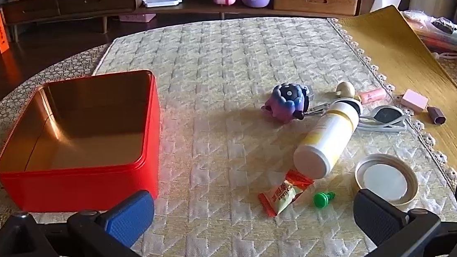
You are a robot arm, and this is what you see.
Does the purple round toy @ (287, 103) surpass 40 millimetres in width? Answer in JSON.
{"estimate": true}
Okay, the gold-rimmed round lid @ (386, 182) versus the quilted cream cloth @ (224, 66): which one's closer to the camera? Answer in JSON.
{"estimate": "gold-rimmed round lid"}
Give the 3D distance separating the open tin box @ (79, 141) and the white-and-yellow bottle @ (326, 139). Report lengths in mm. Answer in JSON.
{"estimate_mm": 324}
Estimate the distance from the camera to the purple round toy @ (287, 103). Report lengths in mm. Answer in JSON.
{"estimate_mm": 390}
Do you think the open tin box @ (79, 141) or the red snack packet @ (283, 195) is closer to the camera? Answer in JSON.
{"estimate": "red snack packet"}
